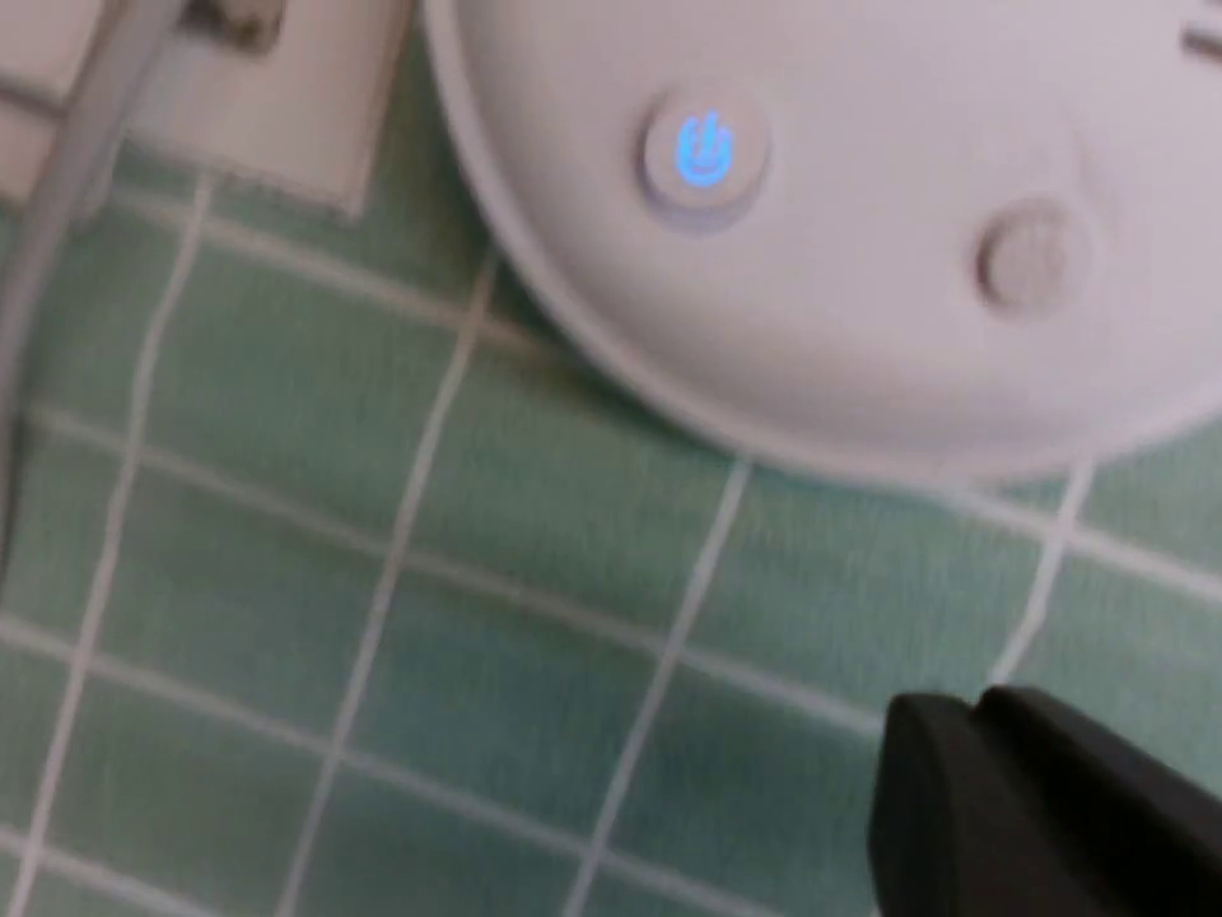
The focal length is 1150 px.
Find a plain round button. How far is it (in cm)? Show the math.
Pixel: (1022, 259)
Edges: (1035, 201), (1035, 315)
Size in the image = 315 − 201 = 114 px
True size ≈ 1.4 cm
Depth = focal length × true size / size in the image = 1150 × 1.4 / 114 = 14.1 cm
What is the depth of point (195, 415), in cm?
19.1
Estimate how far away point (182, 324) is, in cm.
18.9
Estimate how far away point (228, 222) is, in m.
0.18
